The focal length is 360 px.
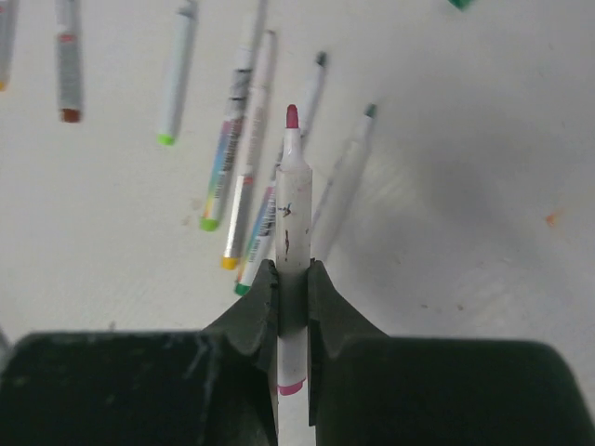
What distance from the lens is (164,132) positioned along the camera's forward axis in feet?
0.69

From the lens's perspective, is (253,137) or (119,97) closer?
(253,137)

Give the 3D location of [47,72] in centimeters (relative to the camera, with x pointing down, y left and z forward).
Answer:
(-10.5, 17.1, 24.4)

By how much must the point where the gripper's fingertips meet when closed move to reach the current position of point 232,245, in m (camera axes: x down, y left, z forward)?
(-0.006, 0.035, 0.052)

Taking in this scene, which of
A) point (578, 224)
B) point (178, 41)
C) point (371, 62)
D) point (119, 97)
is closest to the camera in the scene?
point (578, 224)

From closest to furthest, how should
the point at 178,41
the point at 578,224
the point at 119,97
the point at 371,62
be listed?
the point at 578,224 → the point at 371,62 → the point at 178,41 → the point at 119,97

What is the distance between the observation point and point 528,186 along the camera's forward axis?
0.525 ft

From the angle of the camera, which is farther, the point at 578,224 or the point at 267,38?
the point at 267,38

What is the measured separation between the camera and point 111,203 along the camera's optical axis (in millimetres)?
236

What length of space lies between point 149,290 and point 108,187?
0.239ft

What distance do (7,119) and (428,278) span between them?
304mm

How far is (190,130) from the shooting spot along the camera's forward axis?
212 millimetres

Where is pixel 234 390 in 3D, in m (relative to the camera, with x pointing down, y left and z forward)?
(0.024, 0.009, 0.052)

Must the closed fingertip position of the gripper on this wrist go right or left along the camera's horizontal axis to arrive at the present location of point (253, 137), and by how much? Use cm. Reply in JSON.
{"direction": "left", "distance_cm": 2.3}

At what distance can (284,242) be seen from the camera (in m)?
0.12

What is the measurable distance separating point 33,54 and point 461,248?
30.0 cm

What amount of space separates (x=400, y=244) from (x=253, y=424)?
0.13m

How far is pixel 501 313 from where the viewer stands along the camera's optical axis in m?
0.17

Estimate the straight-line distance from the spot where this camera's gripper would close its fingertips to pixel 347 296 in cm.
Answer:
5.3

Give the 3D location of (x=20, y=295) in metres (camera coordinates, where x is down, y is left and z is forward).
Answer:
(0.054, 0.212, 0.273)

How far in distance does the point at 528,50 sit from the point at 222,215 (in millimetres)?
168

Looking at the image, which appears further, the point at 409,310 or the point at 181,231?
the point at 181,231

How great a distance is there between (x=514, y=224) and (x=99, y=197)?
0.24 meters

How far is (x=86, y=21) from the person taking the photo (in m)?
0.23

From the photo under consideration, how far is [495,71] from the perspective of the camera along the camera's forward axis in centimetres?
16.0

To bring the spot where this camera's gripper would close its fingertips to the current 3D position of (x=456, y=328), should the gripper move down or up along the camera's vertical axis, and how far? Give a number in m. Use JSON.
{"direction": "down", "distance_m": 0.032}

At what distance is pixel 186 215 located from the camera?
0.22 m
